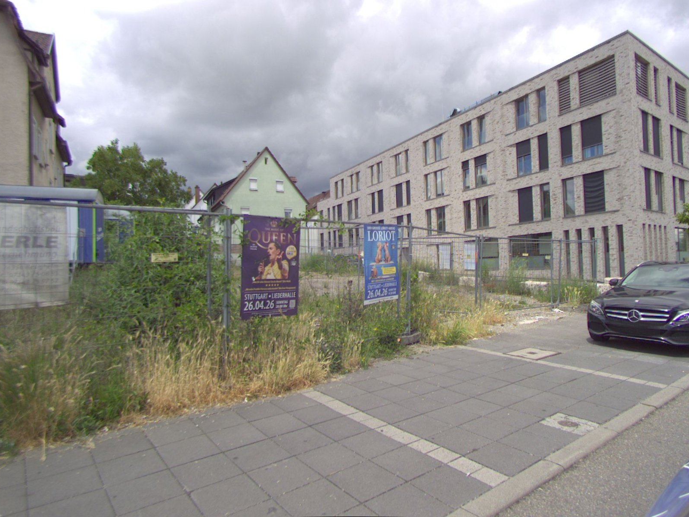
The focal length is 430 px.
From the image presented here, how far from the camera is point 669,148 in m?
27.3

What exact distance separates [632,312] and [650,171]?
24162mm

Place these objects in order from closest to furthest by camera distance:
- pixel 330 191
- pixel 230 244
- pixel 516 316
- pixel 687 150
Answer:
1. pixel 230 244
2. pixel 516 316
3. pixel 687 150
4. pixel 330 191

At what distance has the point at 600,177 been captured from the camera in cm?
2635

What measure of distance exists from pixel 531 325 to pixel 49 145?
2446 centimetres

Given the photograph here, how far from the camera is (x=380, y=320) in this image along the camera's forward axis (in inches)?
298

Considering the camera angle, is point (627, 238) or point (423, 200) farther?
point (423, 200)

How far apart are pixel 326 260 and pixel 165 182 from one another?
3891 cm

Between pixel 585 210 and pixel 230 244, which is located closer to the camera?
pixel 230 244

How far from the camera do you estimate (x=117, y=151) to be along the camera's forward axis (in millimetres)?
37776

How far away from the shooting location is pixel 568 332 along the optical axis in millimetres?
8436

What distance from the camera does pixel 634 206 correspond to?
2436 cm

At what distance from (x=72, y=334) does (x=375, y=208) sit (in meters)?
46.1

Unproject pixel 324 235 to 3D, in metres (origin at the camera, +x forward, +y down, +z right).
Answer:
(64.52, -3.40, -3.07)

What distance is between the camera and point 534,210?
1205 inches

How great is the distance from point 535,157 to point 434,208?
11.8 m

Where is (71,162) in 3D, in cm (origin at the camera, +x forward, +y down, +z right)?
(2823, -602, -1781)

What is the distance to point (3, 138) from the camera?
627 inches

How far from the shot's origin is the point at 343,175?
58.4 m

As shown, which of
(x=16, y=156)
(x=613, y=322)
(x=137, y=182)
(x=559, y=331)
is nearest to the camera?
(x=613, y=322)

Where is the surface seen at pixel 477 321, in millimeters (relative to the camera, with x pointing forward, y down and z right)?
(8777, 1246, 2745)

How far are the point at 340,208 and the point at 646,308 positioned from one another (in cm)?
5380

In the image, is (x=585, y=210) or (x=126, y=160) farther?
(x=126, y=160)
